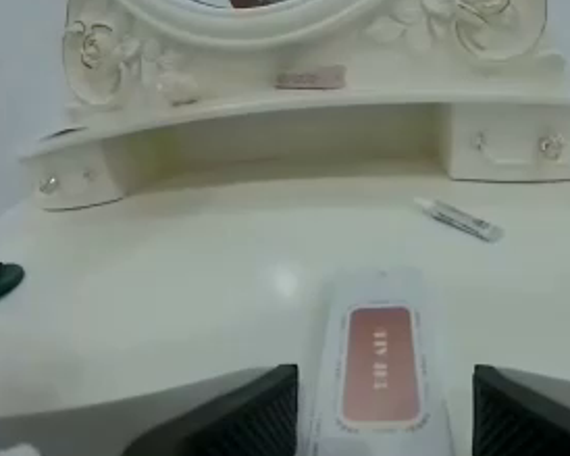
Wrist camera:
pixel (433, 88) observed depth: 225 millimeters
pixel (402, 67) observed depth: 320 millimeters
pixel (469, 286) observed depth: 150 millimeters
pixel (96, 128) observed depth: 340 millimeters
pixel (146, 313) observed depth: 196 millimeters
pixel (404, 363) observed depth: 111 millimeters
